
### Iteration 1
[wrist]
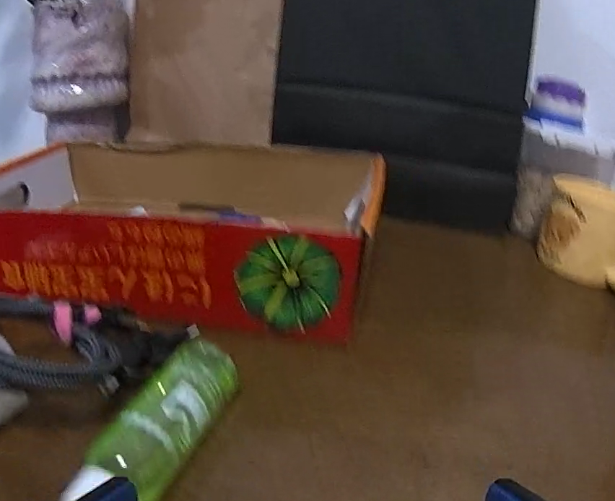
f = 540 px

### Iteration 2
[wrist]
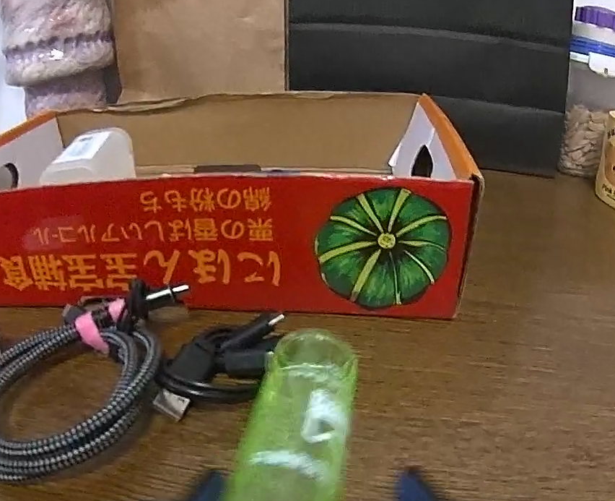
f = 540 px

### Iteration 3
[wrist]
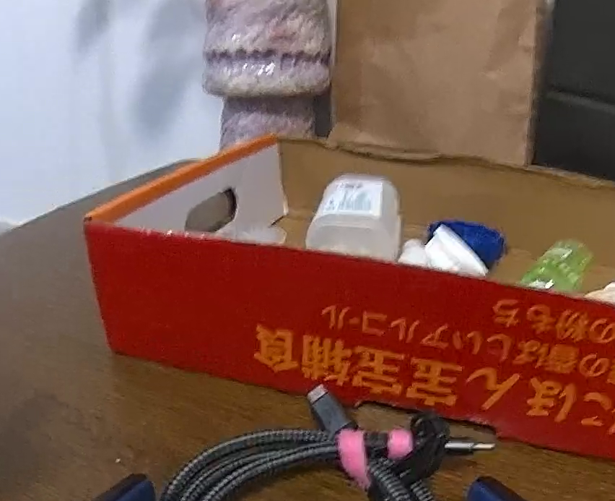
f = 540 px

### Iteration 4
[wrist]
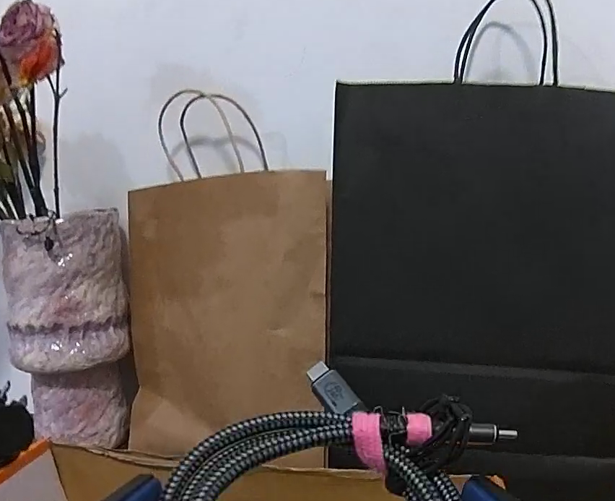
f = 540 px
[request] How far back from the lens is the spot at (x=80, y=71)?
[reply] 560 mm.
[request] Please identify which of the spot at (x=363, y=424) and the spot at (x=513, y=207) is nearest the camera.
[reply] The spot at (x=363, y=424).
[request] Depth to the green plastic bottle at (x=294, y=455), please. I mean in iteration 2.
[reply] 122 mm.
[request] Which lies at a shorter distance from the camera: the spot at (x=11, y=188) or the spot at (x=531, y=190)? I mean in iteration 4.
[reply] The spot at (x=531, y=190).
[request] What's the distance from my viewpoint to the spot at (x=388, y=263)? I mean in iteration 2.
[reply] 237 mm.
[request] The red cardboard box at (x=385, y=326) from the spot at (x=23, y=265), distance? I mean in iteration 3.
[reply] 303 mm.
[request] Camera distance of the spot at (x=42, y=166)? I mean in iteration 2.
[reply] 427 mm.
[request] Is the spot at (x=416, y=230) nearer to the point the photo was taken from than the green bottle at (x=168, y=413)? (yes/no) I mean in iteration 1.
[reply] No.
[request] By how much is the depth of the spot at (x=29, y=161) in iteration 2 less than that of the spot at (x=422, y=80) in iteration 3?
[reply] 82 mm.
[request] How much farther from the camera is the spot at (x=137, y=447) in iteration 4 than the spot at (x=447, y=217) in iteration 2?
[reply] 258 mm.
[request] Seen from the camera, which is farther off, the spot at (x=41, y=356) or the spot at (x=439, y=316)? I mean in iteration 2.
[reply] The spot at (x=439, y=316).
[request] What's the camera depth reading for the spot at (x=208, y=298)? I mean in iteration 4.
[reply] 461 mm.
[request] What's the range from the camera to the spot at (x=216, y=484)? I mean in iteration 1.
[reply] 202 mm.
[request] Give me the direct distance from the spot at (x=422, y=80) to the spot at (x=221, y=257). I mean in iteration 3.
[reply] 355 mm.
